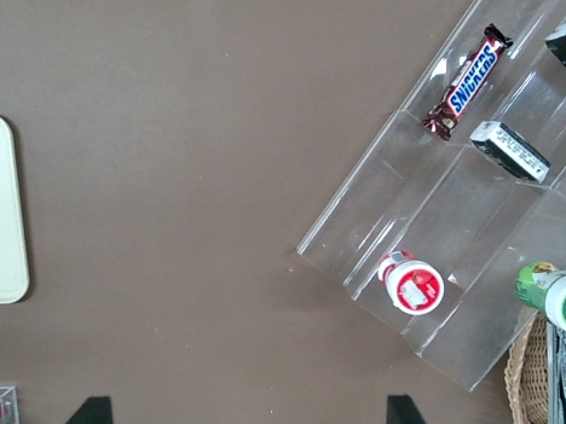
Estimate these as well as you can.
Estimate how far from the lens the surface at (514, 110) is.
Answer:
591 millimeters
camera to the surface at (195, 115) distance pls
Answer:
616 millimeters
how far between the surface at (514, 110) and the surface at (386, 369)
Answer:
372 millimeters
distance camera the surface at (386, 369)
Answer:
653 millimeters
